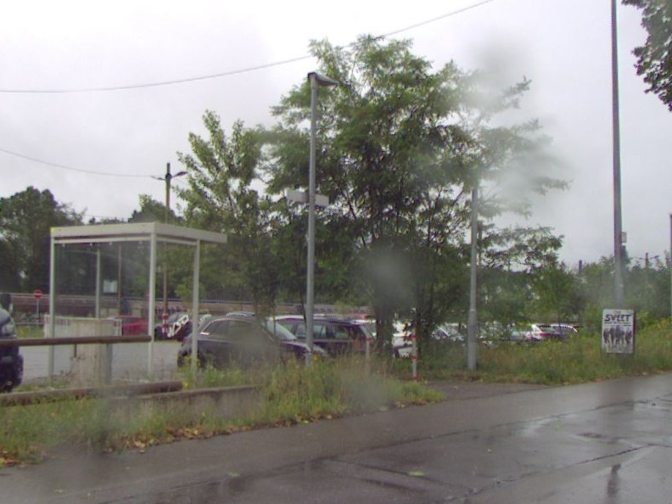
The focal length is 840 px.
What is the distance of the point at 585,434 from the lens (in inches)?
344

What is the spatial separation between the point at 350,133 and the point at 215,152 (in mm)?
3076

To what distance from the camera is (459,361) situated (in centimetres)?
1636

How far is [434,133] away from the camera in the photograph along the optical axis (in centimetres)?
1739

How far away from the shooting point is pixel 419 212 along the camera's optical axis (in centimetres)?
1897

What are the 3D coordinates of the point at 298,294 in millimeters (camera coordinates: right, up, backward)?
(-834, -898, -18219)

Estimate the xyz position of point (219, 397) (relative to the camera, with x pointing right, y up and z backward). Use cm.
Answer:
(-125, -150, -888)

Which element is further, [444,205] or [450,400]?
[444,205]

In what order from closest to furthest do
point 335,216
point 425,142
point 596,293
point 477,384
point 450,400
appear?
point 450,400 < point 477,384 < point 425,142 < point 335,216 < point 596,293

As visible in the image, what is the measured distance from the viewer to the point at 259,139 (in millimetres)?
16580

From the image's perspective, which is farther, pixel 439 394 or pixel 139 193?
pixel 139 193

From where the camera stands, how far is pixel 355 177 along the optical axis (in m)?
17.7

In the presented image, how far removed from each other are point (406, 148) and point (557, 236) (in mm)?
5050

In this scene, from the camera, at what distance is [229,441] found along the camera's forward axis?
796cm

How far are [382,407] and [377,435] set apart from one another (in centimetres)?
191

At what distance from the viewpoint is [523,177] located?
19680 mm

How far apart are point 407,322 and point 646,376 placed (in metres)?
5.25

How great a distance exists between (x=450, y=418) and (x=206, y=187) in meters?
8.85

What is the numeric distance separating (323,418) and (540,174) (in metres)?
11.5

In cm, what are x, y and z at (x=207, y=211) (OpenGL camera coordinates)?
(-254, 77, -1656)

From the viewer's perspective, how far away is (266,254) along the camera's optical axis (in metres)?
17.4

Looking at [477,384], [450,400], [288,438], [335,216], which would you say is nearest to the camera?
[288,438]

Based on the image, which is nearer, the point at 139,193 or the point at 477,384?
the point at 477,384
